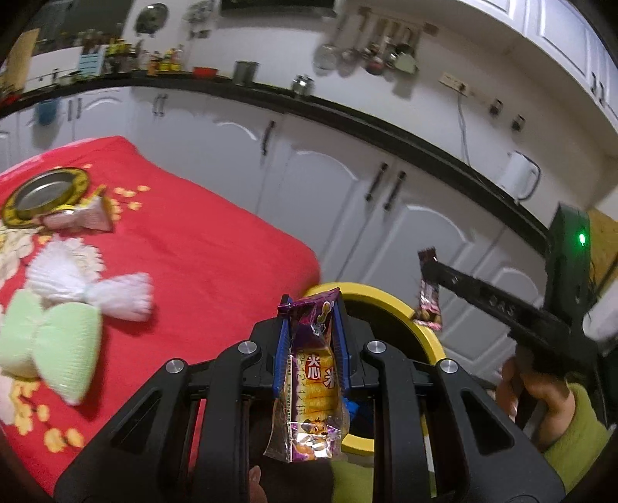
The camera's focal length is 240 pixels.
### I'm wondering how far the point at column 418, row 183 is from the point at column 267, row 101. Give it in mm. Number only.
552

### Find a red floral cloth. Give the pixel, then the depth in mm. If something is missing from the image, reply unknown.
column 216, row 252, 267 mm

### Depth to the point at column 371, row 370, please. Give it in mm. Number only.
68

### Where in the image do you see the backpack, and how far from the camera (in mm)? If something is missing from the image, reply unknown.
unknown

